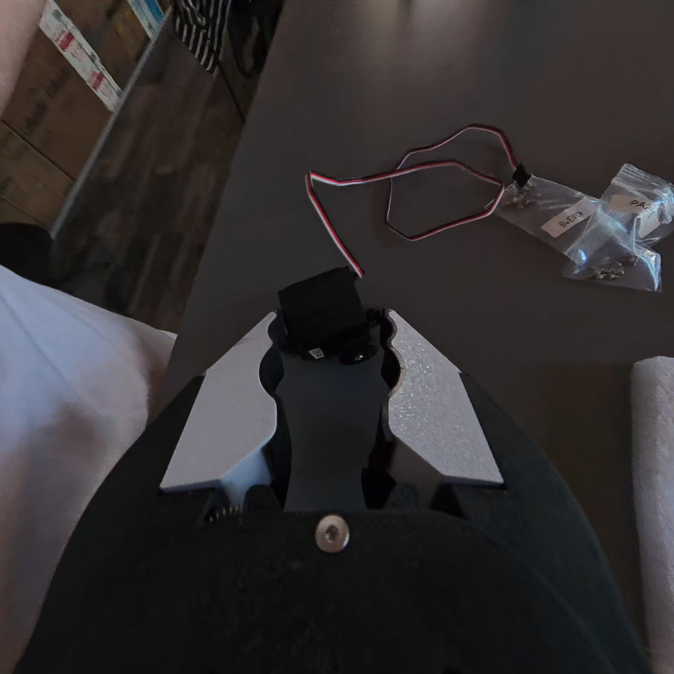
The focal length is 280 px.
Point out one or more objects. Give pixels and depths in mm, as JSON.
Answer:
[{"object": "black plug", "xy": [521, 174], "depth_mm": 174}, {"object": "small black servo", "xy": [321, 317], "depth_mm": 137}, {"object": "white sheet", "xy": [653, 474], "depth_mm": 109}, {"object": "dark counter", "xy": [364, 91], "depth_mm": 231}]

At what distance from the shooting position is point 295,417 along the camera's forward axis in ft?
0.488

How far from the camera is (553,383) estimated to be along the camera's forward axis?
0.442ft

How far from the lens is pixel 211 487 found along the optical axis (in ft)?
0.202

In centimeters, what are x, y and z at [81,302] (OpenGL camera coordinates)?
(-16.3, 2.2, -18.1)

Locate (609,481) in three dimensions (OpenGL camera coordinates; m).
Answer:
(0.114, -0.061, -0.118)

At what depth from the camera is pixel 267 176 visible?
21.5cm

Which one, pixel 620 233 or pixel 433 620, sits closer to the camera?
pixel 433 620

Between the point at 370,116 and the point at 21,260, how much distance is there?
5.252 ft

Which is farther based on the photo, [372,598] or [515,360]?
[515,360]

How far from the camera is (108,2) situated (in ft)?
7.062

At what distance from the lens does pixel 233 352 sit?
0.336ft

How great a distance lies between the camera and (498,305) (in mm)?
152

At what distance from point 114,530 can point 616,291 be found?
0.215 m

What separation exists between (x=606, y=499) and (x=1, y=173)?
8.970 ft

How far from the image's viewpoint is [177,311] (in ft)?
4.957

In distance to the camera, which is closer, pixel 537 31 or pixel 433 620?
pixel 433 620

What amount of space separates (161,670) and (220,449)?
0.119ft
